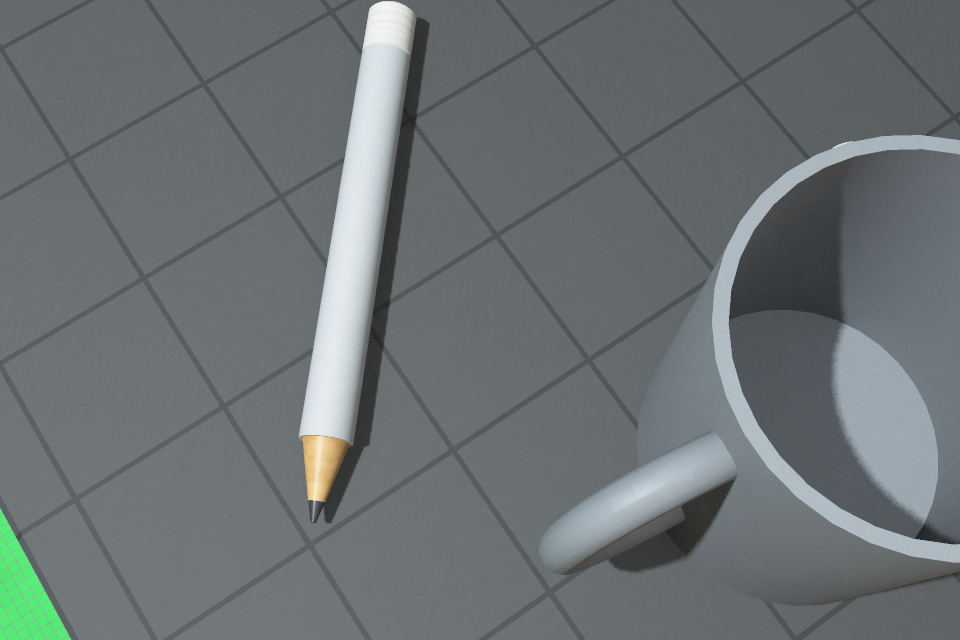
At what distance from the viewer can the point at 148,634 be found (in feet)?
0.901

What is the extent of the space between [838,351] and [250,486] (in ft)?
0.520

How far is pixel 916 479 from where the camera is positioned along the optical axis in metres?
0.284

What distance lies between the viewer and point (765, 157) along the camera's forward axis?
317mm

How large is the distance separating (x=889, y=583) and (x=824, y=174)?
0.083 m

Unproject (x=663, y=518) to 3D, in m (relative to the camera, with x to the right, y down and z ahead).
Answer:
(0.043, 0.046, 0.257)

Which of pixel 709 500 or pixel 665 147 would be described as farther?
pixel 665 147

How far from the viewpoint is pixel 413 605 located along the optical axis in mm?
277

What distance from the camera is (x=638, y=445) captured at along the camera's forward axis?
0.946 ft

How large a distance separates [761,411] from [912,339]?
0.042m

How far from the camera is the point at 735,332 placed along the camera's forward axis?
0.296 meters

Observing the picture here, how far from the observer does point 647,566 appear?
28.1 cm

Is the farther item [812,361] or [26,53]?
[26,53]

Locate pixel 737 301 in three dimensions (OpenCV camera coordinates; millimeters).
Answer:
(65, -5, 281)

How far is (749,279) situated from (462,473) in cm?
8.8

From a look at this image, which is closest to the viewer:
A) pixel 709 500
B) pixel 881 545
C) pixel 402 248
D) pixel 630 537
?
pixel 881 545

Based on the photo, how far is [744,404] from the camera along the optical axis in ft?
0.637
